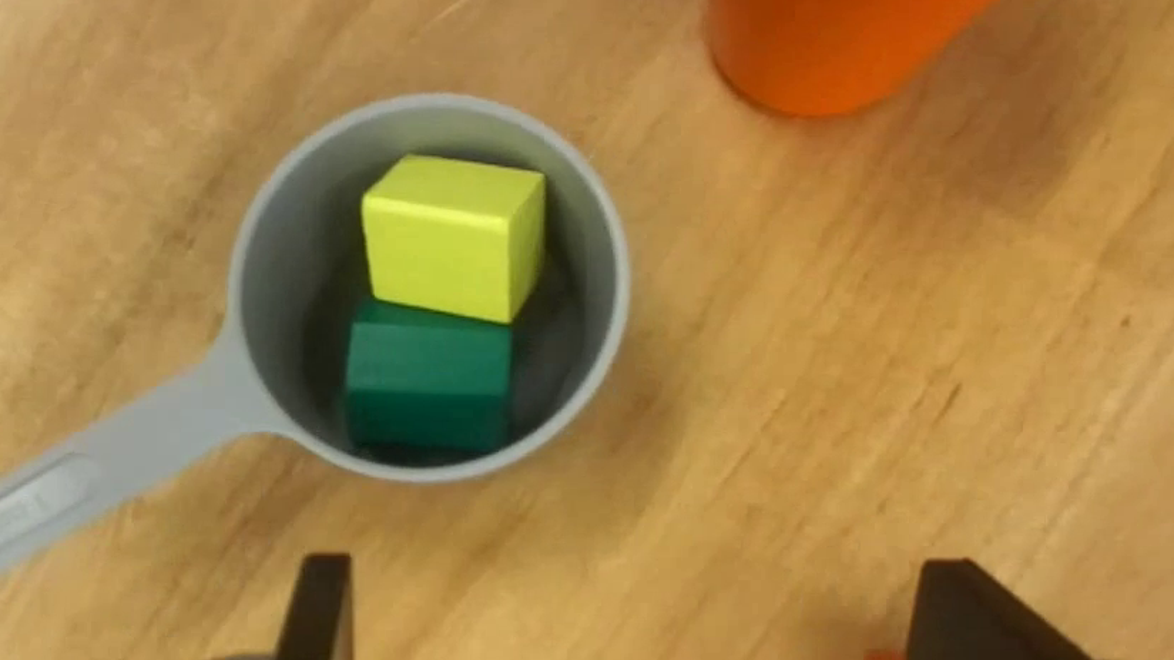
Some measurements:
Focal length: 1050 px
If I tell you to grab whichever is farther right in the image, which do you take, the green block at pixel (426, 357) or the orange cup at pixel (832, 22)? The orange cup.
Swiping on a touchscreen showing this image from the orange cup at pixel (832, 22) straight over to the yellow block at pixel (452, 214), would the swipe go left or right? Left.
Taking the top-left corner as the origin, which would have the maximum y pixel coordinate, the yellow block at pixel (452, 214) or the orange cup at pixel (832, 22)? The yellow block.
